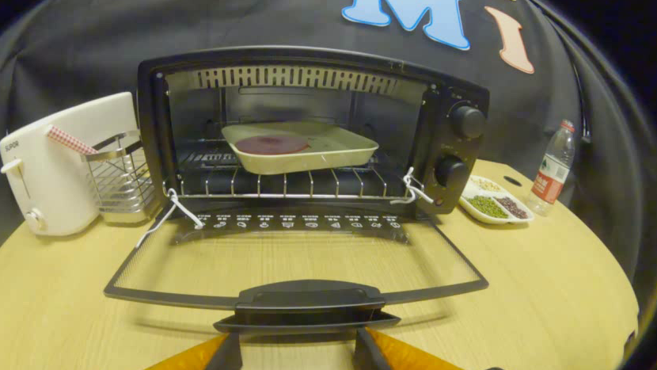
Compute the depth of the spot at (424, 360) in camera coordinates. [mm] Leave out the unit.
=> 87
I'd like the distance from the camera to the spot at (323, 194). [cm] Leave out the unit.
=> 26.9
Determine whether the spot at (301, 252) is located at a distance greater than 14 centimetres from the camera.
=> Yes.
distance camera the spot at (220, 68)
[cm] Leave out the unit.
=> 18.6
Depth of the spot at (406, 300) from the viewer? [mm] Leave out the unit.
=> 144
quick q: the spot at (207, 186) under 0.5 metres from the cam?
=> Yes.
